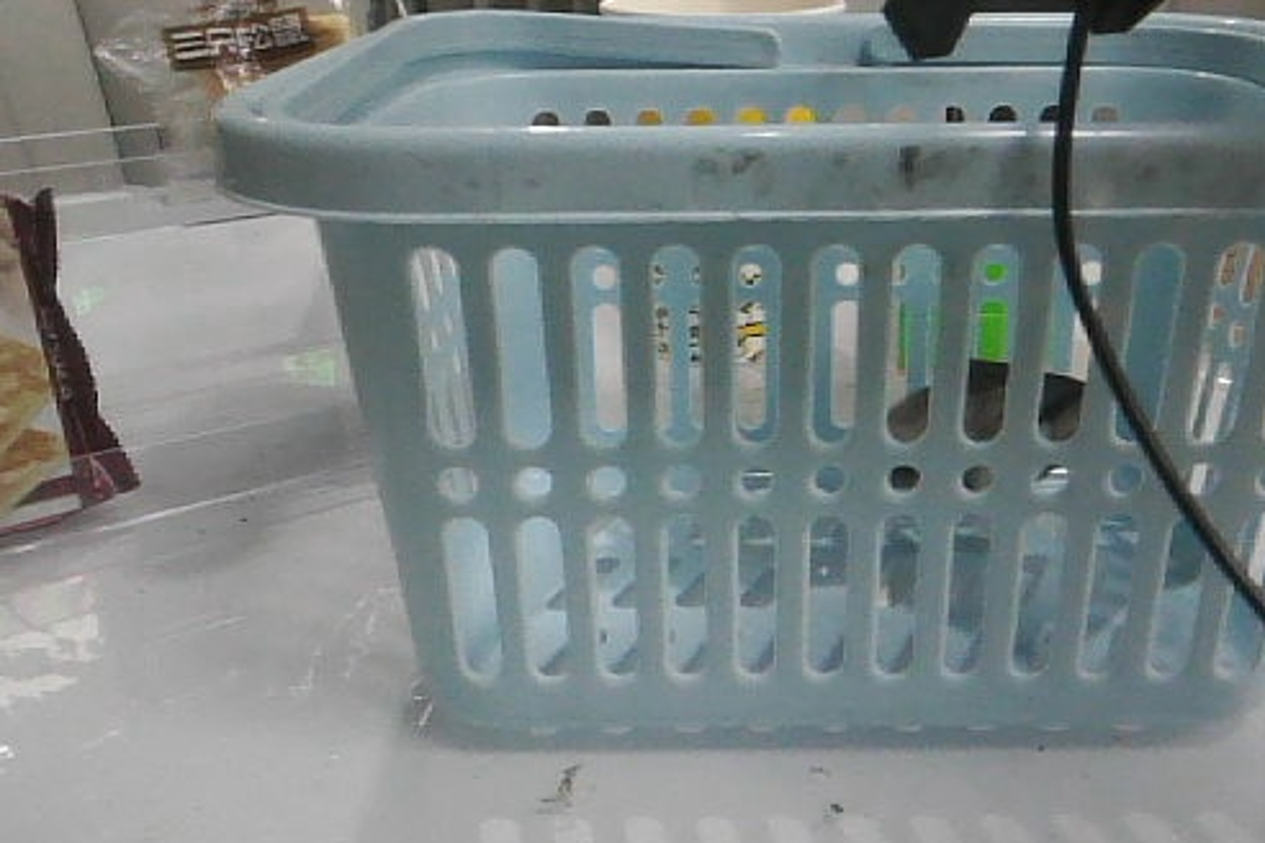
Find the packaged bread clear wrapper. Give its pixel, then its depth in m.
(165, 52), 0.546 m
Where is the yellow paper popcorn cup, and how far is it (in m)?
(662, 6), 0.667 m
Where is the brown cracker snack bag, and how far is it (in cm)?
(24, 440), 47.2 cm
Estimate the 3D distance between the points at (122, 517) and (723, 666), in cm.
28.5
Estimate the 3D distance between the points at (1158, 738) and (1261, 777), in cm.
3.0
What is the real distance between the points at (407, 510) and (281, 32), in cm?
32.9
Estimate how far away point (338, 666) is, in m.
0.41
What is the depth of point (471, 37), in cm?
46.2
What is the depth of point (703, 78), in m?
0.47
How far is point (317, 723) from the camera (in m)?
0.38
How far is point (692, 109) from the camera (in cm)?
47.4
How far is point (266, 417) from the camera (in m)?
0.59
